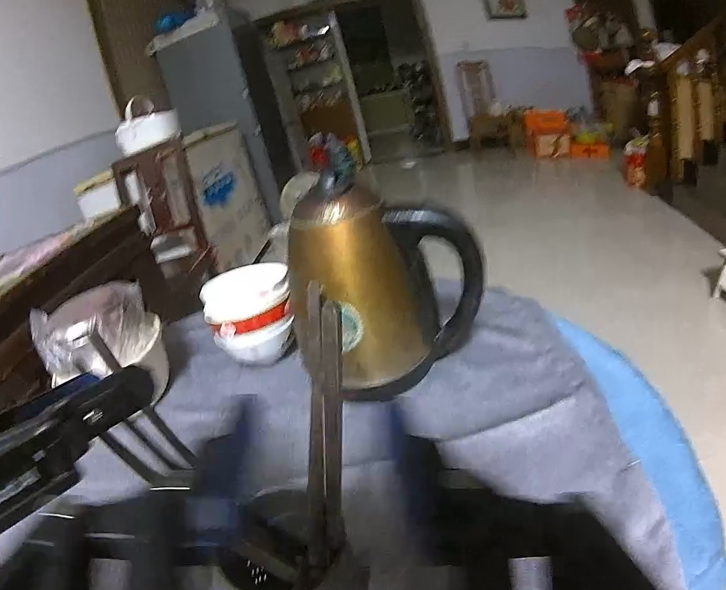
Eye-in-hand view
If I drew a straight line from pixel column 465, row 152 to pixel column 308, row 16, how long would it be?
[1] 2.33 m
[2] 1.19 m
1
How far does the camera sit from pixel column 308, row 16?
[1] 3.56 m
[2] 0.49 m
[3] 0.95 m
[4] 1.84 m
1
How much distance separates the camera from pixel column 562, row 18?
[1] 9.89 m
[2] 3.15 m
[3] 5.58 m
2
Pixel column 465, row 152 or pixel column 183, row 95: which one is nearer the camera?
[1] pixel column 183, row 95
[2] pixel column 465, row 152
1
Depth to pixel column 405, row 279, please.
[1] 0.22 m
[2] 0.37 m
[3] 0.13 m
2
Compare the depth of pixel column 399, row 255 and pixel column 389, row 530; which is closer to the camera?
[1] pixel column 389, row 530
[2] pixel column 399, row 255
1
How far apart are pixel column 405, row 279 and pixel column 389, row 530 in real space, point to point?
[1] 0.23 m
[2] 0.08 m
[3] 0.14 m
1
